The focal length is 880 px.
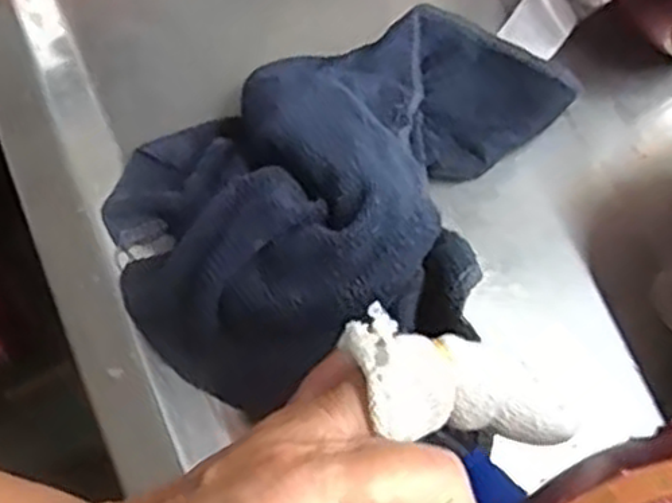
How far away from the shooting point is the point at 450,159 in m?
0.375

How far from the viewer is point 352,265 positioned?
30.2 centimetres

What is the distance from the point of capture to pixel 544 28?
0.409 metres

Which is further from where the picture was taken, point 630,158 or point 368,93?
point 630,158

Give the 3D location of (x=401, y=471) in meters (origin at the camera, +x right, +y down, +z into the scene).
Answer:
(0.016, 0.055, 0.218)

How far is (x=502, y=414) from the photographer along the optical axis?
24.4cm

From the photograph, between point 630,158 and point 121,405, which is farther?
point 630,158

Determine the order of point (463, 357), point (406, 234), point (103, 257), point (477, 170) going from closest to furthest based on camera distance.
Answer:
point (463, 357) < point (406, 234) < point (103, 257) < point (477, 170)

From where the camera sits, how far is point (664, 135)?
1.339 feet

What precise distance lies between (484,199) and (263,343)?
12.1cm

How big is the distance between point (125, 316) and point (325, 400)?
0.119 metres

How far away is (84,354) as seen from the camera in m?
0.326

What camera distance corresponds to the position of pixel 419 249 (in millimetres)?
303

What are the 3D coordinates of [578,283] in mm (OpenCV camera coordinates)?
(101, 14, 375)

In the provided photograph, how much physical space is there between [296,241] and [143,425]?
0.296 ft

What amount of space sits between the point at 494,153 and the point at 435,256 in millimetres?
95

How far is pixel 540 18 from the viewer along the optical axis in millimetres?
409

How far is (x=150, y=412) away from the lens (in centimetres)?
32.2

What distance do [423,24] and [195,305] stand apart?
0.543 ft

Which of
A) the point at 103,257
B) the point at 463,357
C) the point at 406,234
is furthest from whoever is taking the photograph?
the point at 103,257

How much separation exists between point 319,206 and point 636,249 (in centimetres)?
15.4

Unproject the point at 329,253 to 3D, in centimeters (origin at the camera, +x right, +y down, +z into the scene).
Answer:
(-0.3, 0.1, 30.4)

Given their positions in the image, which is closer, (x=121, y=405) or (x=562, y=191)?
(x=121, y=405)
